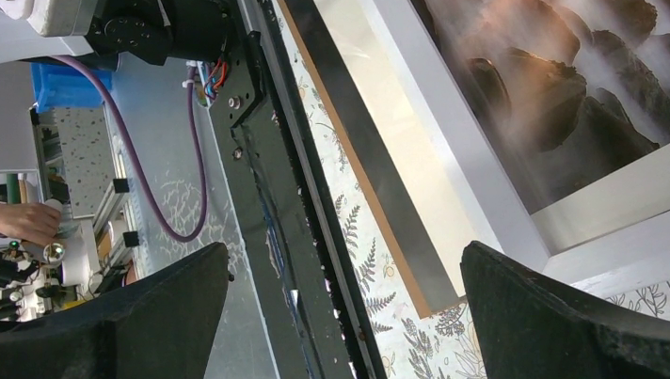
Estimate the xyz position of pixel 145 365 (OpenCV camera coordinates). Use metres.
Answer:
(-0.041, 0.038, 0.089)

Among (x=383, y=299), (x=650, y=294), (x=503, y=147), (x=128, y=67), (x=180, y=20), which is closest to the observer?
(x=650, y=294)

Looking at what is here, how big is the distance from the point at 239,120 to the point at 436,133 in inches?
10.54

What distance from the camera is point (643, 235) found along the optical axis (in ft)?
0.562

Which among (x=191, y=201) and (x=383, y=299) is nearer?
(x=383, y=299)

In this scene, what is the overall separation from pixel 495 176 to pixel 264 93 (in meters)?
0.261

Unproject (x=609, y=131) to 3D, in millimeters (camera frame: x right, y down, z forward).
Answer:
(130, -28, 188)

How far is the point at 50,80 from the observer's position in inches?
30.17

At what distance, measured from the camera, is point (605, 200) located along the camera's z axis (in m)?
0.192

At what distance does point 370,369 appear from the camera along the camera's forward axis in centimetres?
32.6

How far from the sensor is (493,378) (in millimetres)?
115

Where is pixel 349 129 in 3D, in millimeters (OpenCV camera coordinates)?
(12, -47, 320)

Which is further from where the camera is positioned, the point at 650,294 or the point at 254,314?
the point at 254,314

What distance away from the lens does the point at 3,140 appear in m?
1.921

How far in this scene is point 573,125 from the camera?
0.200 metres

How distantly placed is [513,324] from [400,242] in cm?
18.9

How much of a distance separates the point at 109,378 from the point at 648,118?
219 millimetres

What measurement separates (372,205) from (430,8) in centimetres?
14.0

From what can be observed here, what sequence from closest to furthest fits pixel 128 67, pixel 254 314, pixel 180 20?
pixel 180 20 < pixel 254 314 < pixel 128 67

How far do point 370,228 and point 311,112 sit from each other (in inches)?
4.67

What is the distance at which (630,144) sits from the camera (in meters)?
0.182

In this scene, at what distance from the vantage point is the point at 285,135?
0.392 m

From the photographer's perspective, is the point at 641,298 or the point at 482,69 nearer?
the point at 641,298
